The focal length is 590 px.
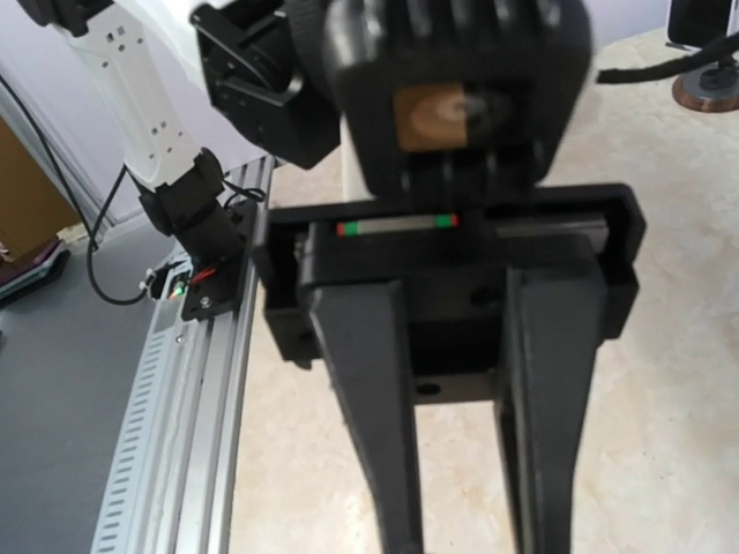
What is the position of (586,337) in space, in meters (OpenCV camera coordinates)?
(0.048, 0.013, 0.121)

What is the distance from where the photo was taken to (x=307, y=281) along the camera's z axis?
13.4 centimetres

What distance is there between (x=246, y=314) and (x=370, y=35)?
1.742 feet

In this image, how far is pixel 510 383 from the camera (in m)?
0.131

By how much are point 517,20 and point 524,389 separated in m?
0.078

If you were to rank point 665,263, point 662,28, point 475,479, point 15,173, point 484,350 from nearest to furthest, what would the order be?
1. point 484,350
2. point 475,479
3. point 665,263
4. point 662,28
5. point 15,173

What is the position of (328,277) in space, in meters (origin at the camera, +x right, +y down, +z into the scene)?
(-0.008, 0.000, 0.134)

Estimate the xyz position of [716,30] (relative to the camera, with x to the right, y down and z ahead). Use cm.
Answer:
(33.0, -23.1, 47.7)

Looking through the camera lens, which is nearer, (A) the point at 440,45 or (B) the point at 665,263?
(A) the point at 440,45

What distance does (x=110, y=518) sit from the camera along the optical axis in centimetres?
45.0

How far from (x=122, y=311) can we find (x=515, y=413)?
644 millimetres

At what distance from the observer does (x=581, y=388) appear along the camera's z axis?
118mm

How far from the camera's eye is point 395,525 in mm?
114

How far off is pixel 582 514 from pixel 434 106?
1.016 feet

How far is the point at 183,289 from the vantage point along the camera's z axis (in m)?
0.666

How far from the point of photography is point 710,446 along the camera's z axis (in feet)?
1.026

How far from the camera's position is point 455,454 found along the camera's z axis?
381 mm

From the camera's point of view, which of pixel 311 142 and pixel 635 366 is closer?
pixel 311 142

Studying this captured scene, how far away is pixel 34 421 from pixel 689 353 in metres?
0.636

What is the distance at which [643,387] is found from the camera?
359mm

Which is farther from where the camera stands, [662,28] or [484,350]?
[662,28]

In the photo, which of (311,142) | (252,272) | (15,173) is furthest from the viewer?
(15,173)
